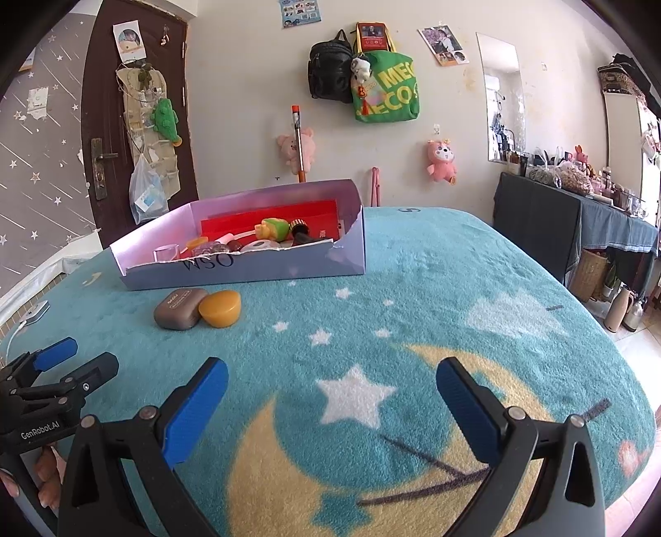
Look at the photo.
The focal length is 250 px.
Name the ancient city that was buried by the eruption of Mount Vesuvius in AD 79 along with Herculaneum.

Pompeii.

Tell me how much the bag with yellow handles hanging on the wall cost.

Can't tell from the photo.

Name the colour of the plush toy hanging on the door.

Green.

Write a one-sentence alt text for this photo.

A gripper reaches over a bed with a starry blanket, where an open box of small items sits beside two rounded objects.

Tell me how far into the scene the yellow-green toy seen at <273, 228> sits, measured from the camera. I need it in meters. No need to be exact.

The camera is 0.32 m from the yellow-green toy seen at <273, 228>.

